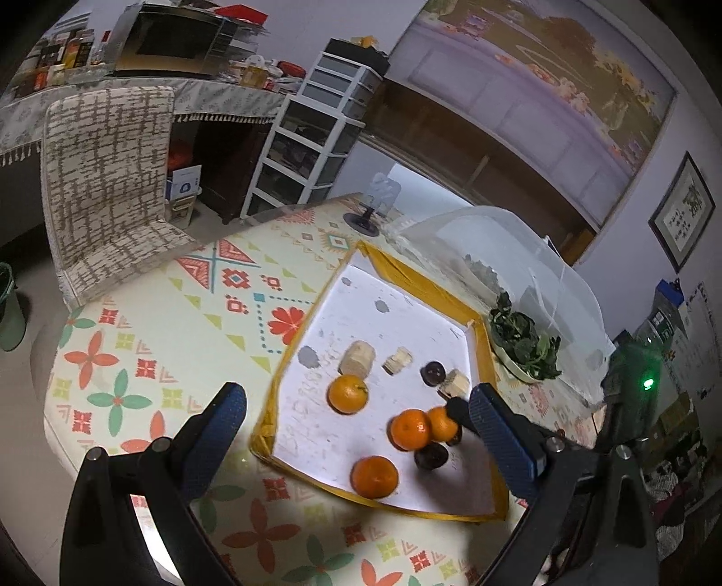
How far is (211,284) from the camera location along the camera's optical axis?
258 millimetres

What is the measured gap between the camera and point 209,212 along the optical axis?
1513 mm

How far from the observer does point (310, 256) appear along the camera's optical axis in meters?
0.378

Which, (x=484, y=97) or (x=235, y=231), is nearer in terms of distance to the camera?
(x=235, y=231)

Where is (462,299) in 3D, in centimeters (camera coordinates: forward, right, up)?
(52.5, 20.6, 1.3)

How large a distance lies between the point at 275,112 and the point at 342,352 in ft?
4.881

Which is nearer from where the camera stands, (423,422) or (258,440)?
(258,440)

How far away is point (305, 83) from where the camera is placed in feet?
3.624

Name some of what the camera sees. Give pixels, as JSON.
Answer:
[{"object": "patterned chair", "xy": [108, 180]}]

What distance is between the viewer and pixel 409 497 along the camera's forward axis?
0.189 metres

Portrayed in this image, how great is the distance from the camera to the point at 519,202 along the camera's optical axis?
131.7 centimetres

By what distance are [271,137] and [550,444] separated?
1650 millimetres

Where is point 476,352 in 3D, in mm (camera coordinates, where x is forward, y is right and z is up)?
(372, 171, -68)

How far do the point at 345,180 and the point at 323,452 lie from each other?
5.305 feet

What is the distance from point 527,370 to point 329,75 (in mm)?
1512

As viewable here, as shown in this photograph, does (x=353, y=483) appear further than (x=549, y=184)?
No

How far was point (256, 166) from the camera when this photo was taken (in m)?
1.385

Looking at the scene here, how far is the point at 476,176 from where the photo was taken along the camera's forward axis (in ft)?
4.463
